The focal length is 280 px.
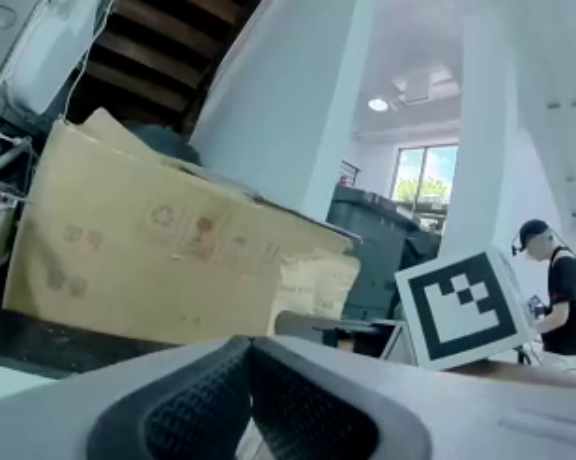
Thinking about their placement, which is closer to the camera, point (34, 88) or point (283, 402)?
point (283, 402)

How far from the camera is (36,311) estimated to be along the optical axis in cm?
31.4

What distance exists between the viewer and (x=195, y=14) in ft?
4.649

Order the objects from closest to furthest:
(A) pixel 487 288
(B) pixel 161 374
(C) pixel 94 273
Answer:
(B) pixel 161 374, (A) pixel 487 288, (C) pixel 94 273

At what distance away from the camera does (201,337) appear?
1.463 ft

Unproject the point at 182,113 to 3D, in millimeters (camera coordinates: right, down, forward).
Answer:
(-837, -936, 2041)

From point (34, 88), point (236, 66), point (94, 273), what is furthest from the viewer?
point (236, 66)

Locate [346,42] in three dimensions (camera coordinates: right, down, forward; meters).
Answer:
(0.209, -0.609, 0.811)

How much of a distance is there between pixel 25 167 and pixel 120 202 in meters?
0.647

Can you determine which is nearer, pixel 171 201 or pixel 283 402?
pixel 283 402

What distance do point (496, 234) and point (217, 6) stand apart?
1.916m

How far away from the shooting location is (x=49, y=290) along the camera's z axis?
318 millimetres

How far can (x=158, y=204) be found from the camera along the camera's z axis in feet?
1.167

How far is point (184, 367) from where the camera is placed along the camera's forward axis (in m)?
0.080

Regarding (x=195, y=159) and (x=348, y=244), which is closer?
(x=348, y=244)

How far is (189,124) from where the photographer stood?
2.167 metres

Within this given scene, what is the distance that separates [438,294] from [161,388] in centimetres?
16.3

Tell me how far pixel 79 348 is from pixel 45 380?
81 millimetres

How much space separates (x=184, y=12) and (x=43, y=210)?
1.789 metres

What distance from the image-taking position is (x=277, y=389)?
3.45 inches

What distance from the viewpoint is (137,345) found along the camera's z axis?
0.375 meters

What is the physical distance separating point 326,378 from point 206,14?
1.968m

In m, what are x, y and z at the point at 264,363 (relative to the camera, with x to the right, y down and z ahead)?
(-0.007, 0.047, 0.095)
